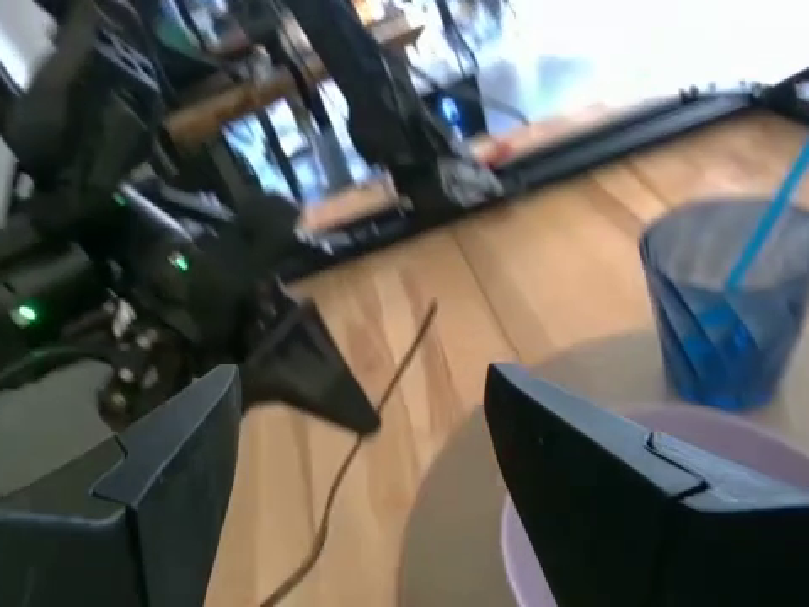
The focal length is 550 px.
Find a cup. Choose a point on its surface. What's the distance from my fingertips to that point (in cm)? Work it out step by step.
Where the fingertips would meet: at (377, 391), depth ≈ 10.9 cm
Cup: at (728, 331), depth ≈ 30.2 cm
Ahead = object depth - fingertip depth = 30.2 - 10.9 = 19.3 cm
Right of the fingertips ≈ 21.5 cm
Down from the fingertips ≈ 0.0 cm
Distance = sqrt(ahead^2 + right^2 + down^2) = sqrt(19.3^2 + 21.5^2 + 0.0^2) = 28.9 cm
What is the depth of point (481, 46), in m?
3.458
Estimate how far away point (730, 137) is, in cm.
56.4
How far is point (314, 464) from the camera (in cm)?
44.4
